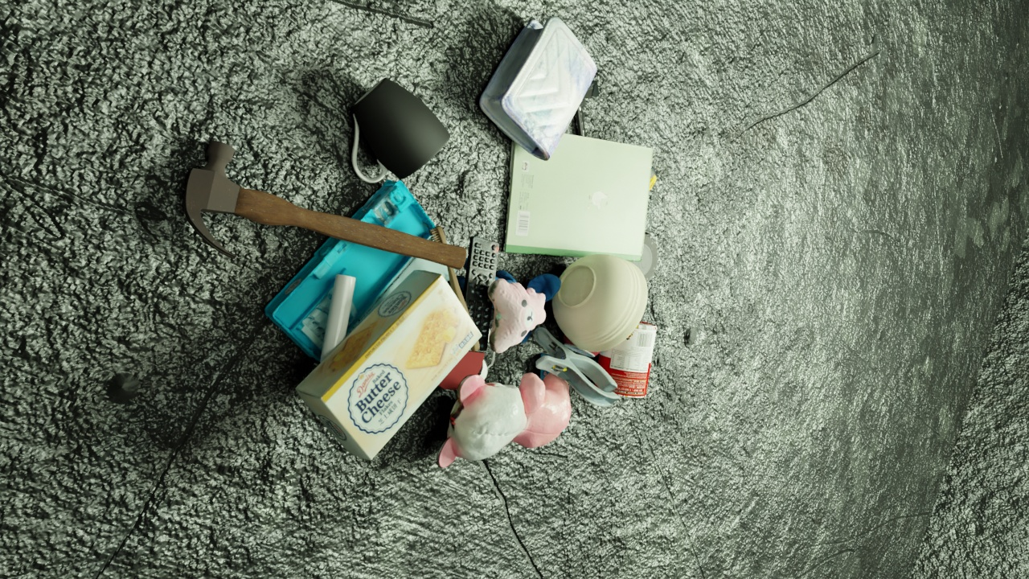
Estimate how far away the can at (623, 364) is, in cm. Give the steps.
Opposite edges: (641, 322), (641, 398)
Physical size across the line of sight ~ 12.4 cm
Size in the image = 398 - 322 = 76 px
Focal length ~ 740 px
Depth = focal length * physical size / size in the image = 740 * 12.4 / 76 = 120.7 cm
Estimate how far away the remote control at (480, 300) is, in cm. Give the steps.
Opposite edges: (487, 239), (479, 349)
Physical size across the line of sight ~ 14.6 cm
Size in the image = sqrt((487 - 479)**2 + (349 - 239)**2) = 110 px
Depth = focal length * physical size / size in the image = 740 * 14.6 / 110 = 98.2 cm
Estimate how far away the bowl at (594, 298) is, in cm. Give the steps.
Opposite edges: (597, 254), (597, 353)
Physical size across the line of sight ~ 14.6 cm
Size in the image = 353 - 254 = 99 px
Depth = focal length * physical size / size in the image = 740 * 14.6 / 99 = 109.1 cm
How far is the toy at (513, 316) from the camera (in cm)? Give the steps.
Opposite edges: (500, 279), (500, 353)
Physical size across the line of sight ~ 10.0 cm
Size in the image = 353 - 279 = 74 px
Depth = focal length * physical size / size in the image = 740 * 10.0 / 74 = 100.0 cm
